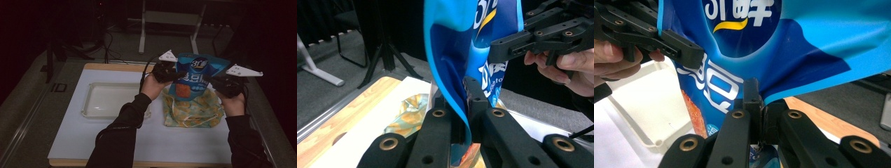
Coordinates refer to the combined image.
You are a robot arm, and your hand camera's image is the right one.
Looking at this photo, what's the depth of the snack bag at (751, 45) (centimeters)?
11.3 centimeters
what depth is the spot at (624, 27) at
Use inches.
4.9 inches
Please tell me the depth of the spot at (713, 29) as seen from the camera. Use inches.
5.0 inches
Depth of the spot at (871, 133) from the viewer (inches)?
44.3 inches
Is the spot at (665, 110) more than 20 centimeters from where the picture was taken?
yes
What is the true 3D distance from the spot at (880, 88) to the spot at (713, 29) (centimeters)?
202.0 centimeters
